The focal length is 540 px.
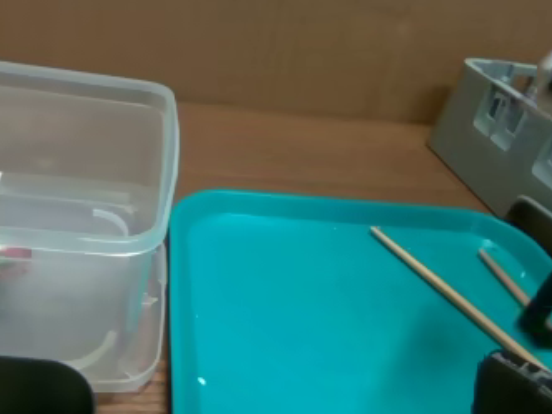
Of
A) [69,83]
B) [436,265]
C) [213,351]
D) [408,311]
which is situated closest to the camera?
[213,351]

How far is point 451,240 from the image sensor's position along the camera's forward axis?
469 mm

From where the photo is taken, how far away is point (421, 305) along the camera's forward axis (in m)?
0.389

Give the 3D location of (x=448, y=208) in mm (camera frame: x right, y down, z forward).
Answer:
(146, 1, 481)

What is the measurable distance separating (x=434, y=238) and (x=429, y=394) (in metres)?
0.170

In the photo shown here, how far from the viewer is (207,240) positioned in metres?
0.398

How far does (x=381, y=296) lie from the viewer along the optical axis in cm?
38.9

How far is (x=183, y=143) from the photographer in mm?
522

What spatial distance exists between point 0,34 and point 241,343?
1.392 ft

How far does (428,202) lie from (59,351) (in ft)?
1.218

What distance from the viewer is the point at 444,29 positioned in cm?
62.9

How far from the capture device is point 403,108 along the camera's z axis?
2.225 feet

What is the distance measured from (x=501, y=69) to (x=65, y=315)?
1.803 ft

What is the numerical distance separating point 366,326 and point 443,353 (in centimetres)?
4.9

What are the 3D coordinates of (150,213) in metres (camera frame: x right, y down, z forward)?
(-0.093, 0.005, 0.393)

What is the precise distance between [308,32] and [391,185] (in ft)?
0.643

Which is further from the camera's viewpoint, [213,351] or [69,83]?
[69,83]

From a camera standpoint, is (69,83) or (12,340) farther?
(69,83)

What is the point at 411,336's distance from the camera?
36.1cm

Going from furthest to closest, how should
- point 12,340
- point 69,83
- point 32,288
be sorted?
point 69,83 → point 12,340 → point 32,288

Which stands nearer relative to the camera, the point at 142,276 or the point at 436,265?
the point at 142,276

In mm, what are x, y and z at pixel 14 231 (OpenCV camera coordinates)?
(-107, 10, 212)

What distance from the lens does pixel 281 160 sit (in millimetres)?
535
